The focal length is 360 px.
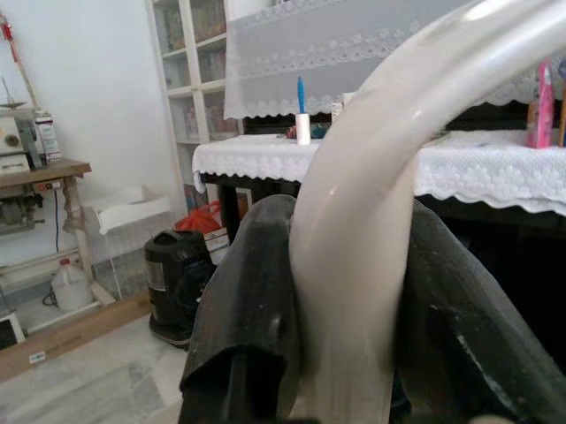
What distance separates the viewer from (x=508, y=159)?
0.712 meters

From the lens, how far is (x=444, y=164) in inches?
31.29

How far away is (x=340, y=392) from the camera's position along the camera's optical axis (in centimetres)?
7.0

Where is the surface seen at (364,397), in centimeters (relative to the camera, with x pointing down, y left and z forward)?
(3.9, -1.6, 7.1)

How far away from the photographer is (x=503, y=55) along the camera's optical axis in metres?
0.066

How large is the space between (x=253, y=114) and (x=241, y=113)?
0.206 ft

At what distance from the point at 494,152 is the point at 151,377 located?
3.911ft

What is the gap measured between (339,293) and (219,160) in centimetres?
127.1

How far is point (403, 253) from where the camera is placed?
6.1 centimetres

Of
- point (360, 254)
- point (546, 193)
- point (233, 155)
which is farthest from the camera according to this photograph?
point (233, 155)

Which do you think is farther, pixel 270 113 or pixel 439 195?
pixel 270 113

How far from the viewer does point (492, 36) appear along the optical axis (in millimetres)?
66

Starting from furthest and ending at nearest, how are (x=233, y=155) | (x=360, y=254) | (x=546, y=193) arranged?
(x=233, y=155) > (x=546, y=193) > (x=360, y=254)

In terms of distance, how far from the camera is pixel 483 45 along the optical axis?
0.067 meters

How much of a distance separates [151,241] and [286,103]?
720 millimetres

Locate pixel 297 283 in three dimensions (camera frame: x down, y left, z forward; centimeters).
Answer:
(1.4, -0.2, 6.4)

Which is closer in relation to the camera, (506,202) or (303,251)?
(303,251)

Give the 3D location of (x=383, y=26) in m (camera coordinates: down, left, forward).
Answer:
(-0.513, -0.282, 1.020)

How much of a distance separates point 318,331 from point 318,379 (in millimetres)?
12

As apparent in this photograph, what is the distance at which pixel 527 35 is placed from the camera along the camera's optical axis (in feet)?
0.212

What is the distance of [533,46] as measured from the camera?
0.215ft

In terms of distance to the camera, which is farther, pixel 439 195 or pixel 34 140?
pixel 34 140

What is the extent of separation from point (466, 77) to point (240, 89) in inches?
57.16
